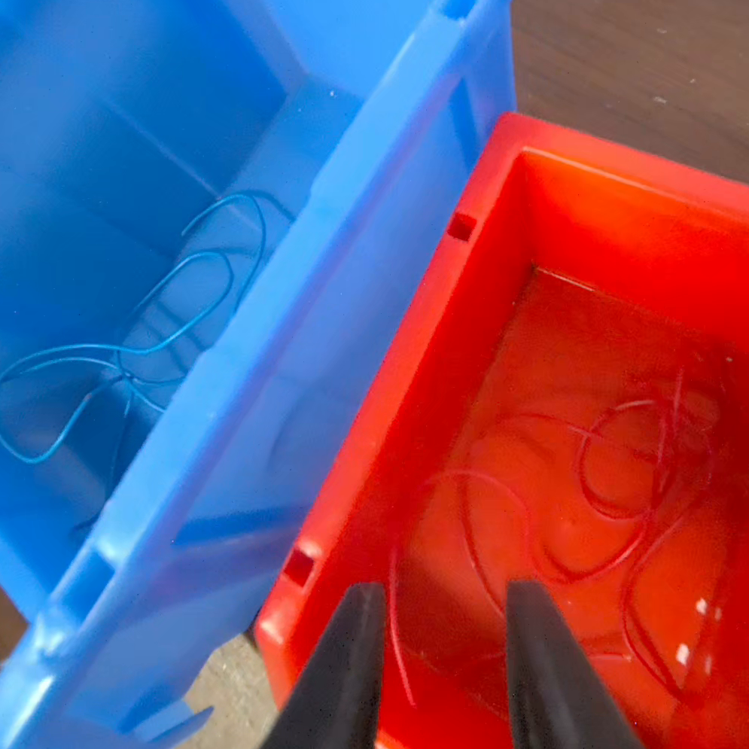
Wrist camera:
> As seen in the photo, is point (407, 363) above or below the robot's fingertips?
In the photo, point (407, 363) is above the robot's fingertips.
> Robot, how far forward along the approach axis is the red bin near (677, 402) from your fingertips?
About 9 cm.
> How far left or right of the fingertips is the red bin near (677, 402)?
My estimate is 9 cm right.
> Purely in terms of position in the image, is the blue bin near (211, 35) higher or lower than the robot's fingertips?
In the image, the blue bin near (211, 35) appears higher than the robot's fingertips.
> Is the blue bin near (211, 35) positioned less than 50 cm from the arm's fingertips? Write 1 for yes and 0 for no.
1
